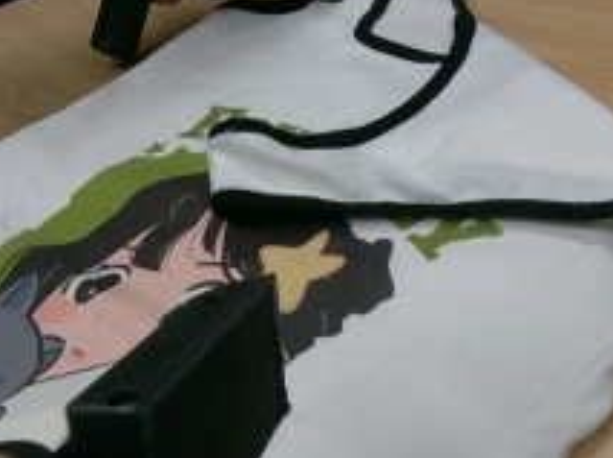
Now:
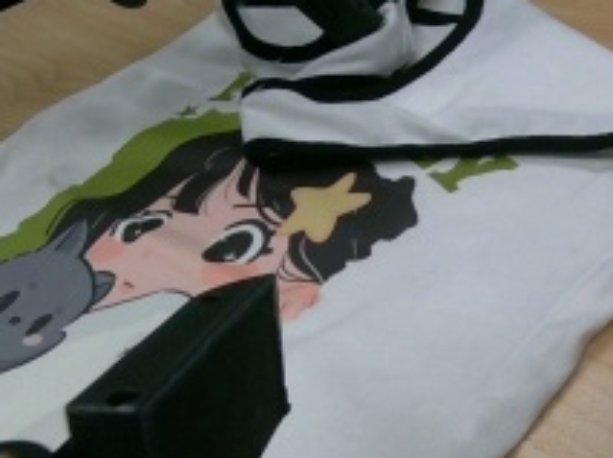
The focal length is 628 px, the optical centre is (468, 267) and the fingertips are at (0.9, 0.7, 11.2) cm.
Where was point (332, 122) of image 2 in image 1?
[306, 173]
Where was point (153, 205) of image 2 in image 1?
[111, 258]
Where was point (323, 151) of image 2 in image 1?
[296, 205]
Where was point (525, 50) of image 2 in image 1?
[512, 99]
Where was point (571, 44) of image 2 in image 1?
[562, 96]
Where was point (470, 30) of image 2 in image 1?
[455, 73]
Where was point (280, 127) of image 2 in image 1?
[251, 177]
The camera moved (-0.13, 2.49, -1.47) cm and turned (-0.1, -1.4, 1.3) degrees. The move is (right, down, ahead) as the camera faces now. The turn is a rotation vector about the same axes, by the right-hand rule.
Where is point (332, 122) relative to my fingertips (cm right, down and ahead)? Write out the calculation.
In image 1: (306, 173)
Lens distortion: small
Corrected for the turn = (306, 173) rotated by (0.1, 1.4, -1.3) degrees = (320, 176)
Shift in y = 176 − 122 = 54 px
Pixels from centre = 176 − 267 = -91 px
Depth = (focal length × move down − pixels from centre × move ahead) ÷ shift = (628 × 2.49 − (-91) × (-1.47)) ÷ 54 = (1563.72 − 133.77) ÷ 54 = 1429.95 ÷ 54 = 26.5 cm
Right of the camera = (x − centre x) × depth ÷ focal length = (332 − 468) × 26.5 ÷ 628 = -5.7 cm
Down from the camera = (y − centre y) × depth ÷ focal length = (122 − 267) × 26.5 ÷ 628 = -6.1 cm
Offset = (right, down, depth) − fingertips = (-5.7, -6.1, 26.5) − (0.9, 0.7, 11.2) = (-6.6, -6.8, 15.3) cm
Between the fingers? no
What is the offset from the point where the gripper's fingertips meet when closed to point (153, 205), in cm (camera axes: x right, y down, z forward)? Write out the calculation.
In image 1: (111, 258)
Lens distortion: small
Corrected for the turn = (111, 258) rotated by (0.1, 1.4, -1.3) degrees = (131, 265)
Shift in y = 265 − 205 = 60 px
Pixels from centre = 265 − 267 = -2 px
Depth = (focal length × move down − pixels from centre × move ahead) ÷ shift = (628 × 2.49 − (-2) × (-1.47)) ÷ 60 = (1563.72 − 2.94) ÷ 60 = 1560.78 ÷ 60 = 26.0 cm
Right of the camera = (x − centre x) × depth ÷ focal length = (153 − 468) × 26.0 ÷ 628 = -13.0 cm
Down from the camera = (y − centre y) × depth ÷ focal length = (205 − 267) × 26.0 ÷ 628 = -2.6 cm
Offset = (right, down, depth) − fingertips = (-13.0, -2.6, 26.0) − (0.9, 0.7, 11.2) = (-13.9, -3.3, 14.8) cm
Between the fingers? no
